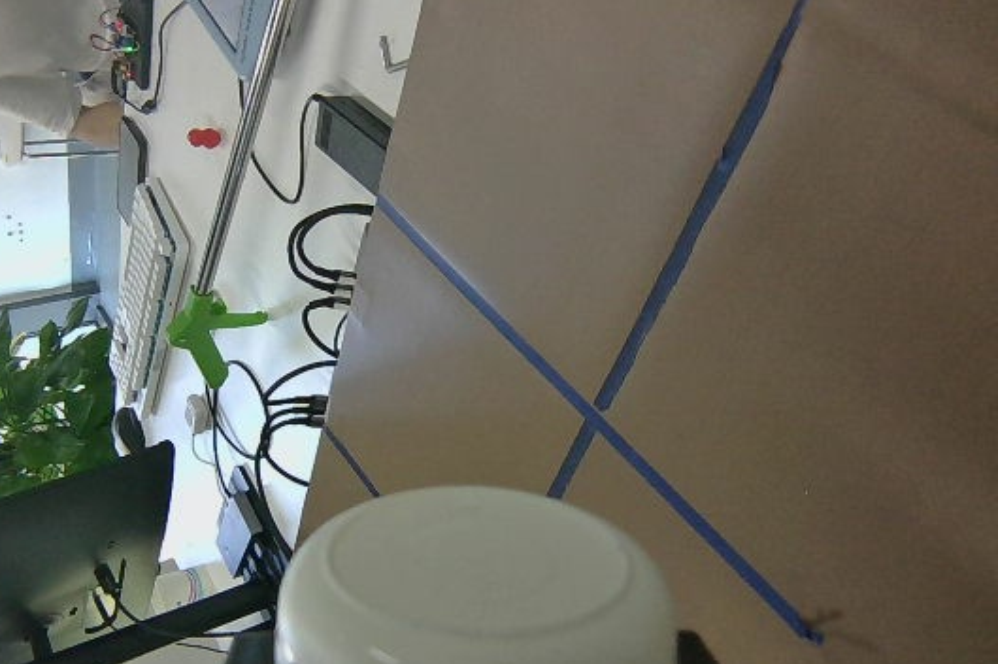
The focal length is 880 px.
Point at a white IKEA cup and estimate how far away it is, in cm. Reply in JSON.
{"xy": [476, 636], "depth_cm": 11.0}
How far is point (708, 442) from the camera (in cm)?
44.9
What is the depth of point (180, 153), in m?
1.10
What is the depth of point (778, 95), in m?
0.38
